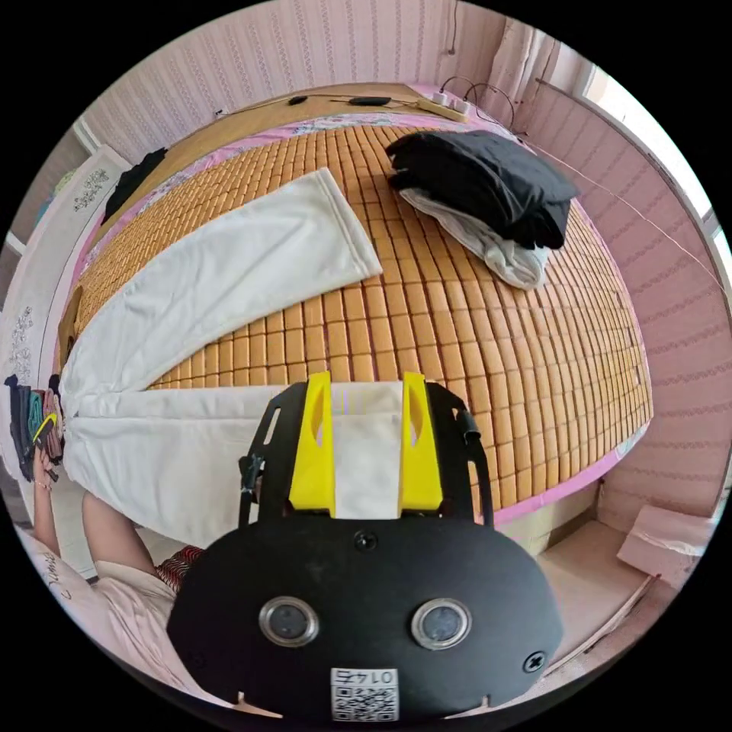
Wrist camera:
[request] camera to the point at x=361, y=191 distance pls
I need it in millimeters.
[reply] approximately 301 mm
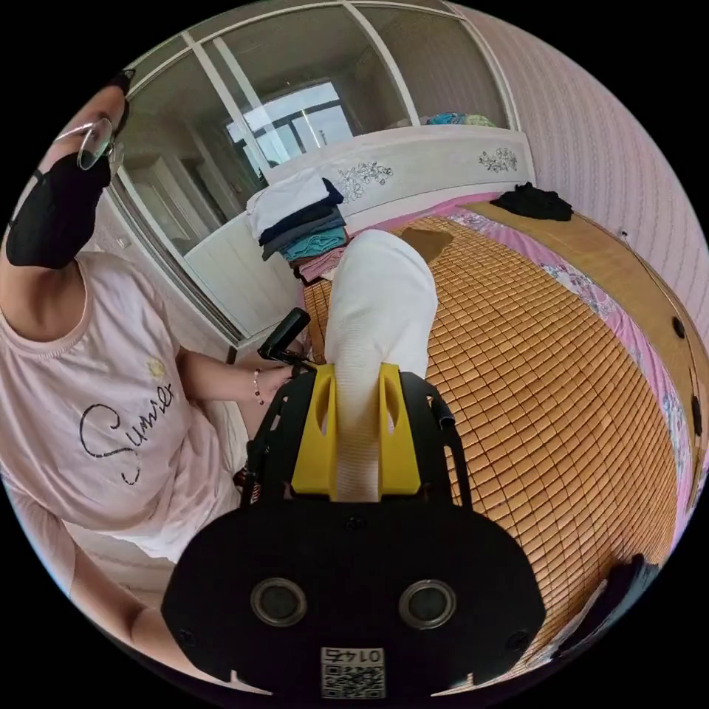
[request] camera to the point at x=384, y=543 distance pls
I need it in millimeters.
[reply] approximately 39 mm
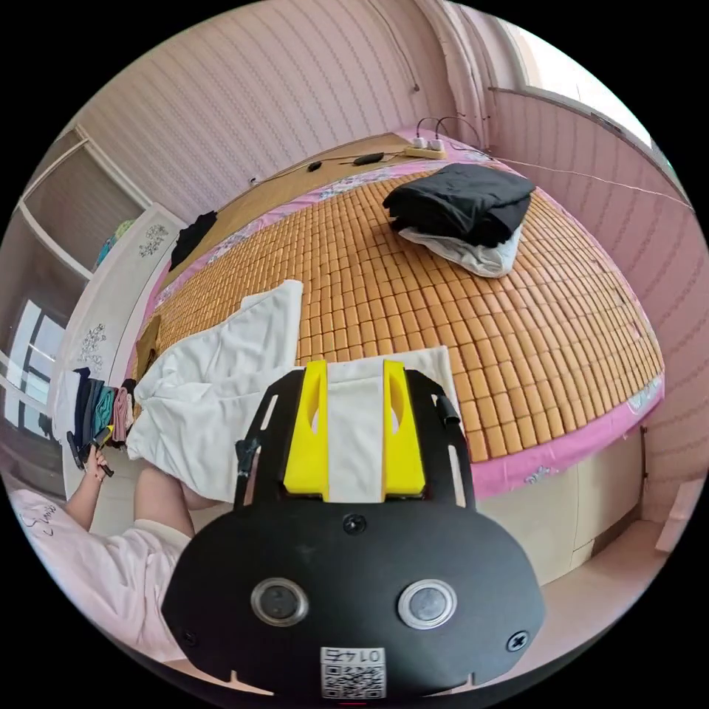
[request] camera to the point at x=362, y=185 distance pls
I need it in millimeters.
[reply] approximately 649 mm
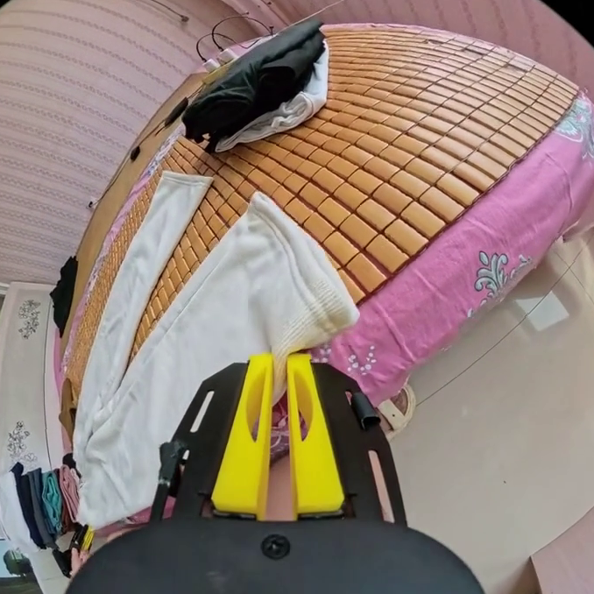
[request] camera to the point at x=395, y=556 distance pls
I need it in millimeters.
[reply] approximately 30 mm
